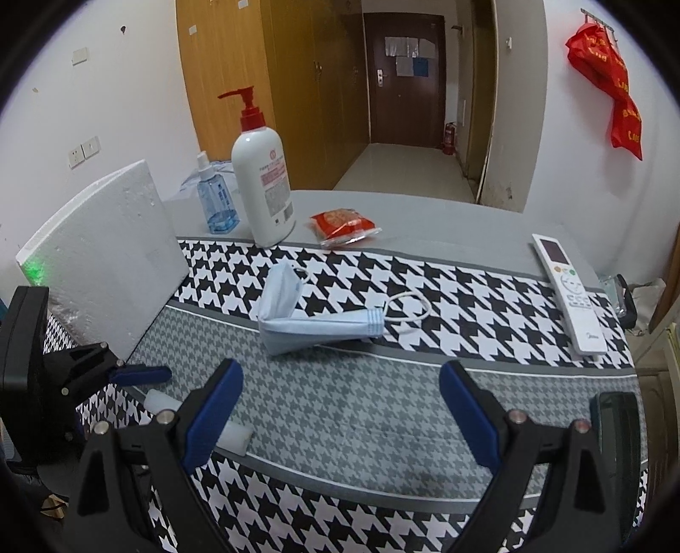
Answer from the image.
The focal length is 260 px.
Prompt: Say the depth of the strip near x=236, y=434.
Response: 15.2 cm

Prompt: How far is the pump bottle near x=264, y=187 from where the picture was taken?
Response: 26.8 cm

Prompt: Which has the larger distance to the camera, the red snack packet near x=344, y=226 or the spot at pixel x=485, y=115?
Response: the spot at pixel x=485, y=115

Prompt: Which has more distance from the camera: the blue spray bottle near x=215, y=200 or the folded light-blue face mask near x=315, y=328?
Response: the blue spray bottle

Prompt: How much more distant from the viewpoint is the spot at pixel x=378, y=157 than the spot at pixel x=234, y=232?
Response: 248.4 cm

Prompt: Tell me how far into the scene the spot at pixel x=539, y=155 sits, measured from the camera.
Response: 76.8 cm

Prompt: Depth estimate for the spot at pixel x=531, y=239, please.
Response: 30.2 cm

